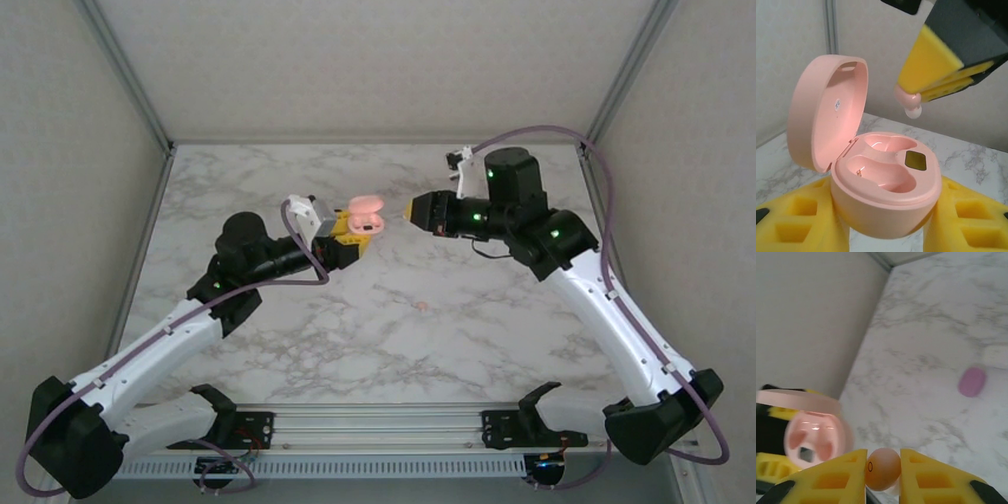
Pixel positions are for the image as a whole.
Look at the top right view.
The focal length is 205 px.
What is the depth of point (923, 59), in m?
0.12
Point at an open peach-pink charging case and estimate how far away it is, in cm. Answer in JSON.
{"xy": [882, 194], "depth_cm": 5.8}
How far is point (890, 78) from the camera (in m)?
0.78
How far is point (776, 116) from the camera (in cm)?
66.9
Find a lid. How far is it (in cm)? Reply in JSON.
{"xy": [824, 110], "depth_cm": 7.9}
